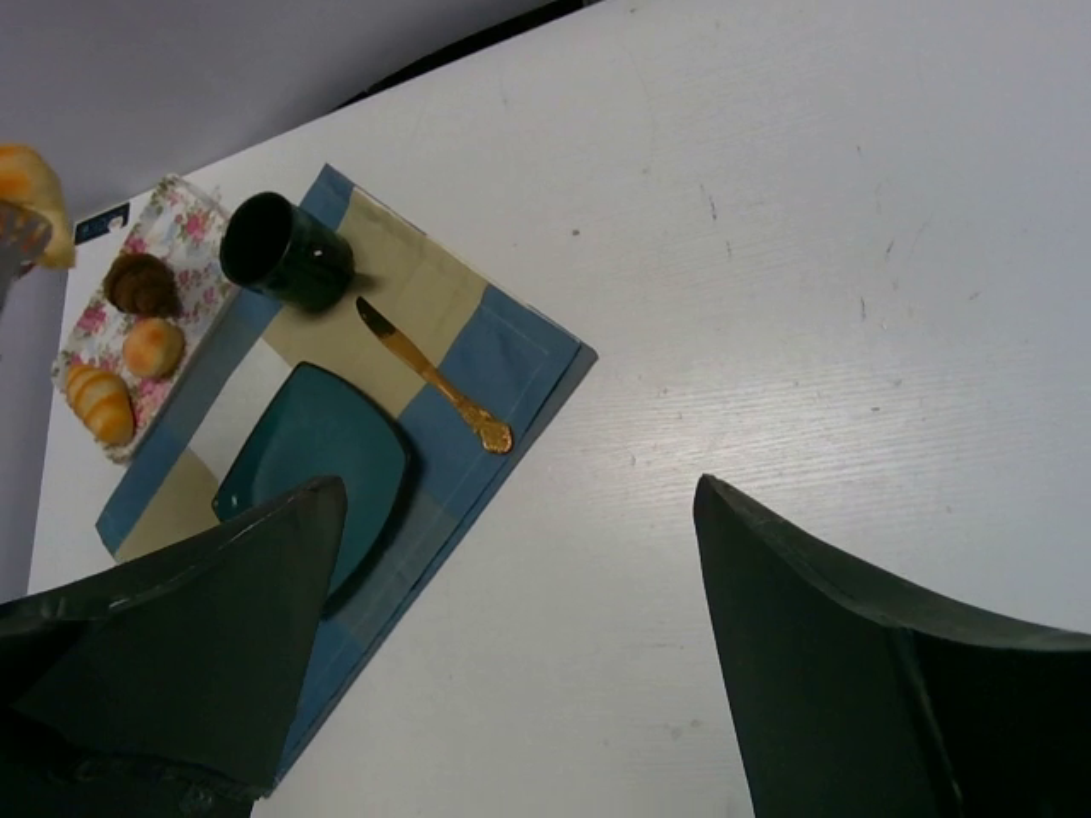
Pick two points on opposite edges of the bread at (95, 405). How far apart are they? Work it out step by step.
Real size ~ 6.1 cm
Endpoints: (73, 410), (128, 398)
Apparent size = sqrt((128 - 73)**2 + (410 - 398)**2) = 56 px
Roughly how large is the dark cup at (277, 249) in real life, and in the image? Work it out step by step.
Real size ~ 11.5 cm
Endpoints: (229, 225), (347, 284)
Apparent size = sqrt((347 - 229)**2 + (284 - 225)**2) = 132 px
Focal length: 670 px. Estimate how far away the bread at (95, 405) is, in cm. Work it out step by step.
Distance = focal length * real size / apparent size = 670 * 6.1 / 56 = 73.0 cm
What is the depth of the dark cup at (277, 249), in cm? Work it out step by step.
Distance = focal length * real size / apparent size = 670 * 11.5 / 132 = 58.4 cm
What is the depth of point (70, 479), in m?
0.768
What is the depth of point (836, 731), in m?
0.084
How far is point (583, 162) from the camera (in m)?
0.557
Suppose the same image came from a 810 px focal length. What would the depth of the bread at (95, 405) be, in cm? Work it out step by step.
Distance = focal length * real size / apparent size = 810 * 6.1 / 56 = 88.2 cm
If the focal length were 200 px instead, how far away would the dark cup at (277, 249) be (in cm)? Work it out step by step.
Distance = focal length * real size / apparent size = 200 * 11.5 / 132 = 17.4 cm
